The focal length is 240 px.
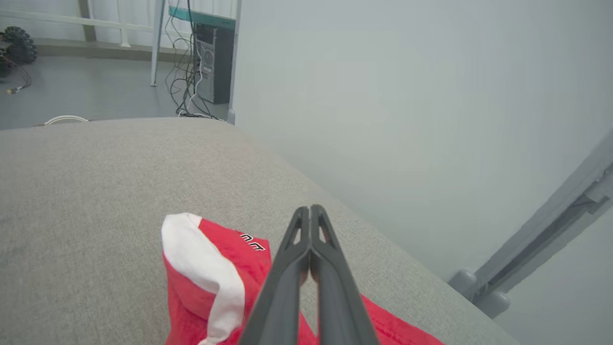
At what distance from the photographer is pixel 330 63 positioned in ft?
2.03

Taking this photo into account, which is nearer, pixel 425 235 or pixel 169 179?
pixel 169 179

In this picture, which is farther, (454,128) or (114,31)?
(114,31)

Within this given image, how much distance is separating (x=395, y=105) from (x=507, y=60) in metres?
0.21

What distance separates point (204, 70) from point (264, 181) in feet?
5.12

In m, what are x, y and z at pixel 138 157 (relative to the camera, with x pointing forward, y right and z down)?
(0.332, -0.238, -0.048)

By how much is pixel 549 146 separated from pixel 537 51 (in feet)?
0.51

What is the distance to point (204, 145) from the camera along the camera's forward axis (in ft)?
1.36

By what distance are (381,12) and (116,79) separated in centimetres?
191.7

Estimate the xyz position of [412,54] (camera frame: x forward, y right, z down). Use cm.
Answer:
(48.7, 22.1, -28.4)

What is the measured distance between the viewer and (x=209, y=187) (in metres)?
0.32

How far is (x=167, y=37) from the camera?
2.19 m

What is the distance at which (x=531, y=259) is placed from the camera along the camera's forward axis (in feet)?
1.46

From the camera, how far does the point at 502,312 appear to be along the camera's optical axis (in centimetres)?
49.6

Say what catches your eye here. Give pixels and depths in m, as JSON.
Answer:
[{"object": "garment", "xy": [216, 259], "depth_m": 0.148}]

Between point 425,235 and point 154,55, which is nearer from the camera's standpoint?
point 425,235

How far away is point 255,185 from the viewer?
1.152 feet

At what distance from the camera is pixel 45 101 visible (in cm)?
119.0
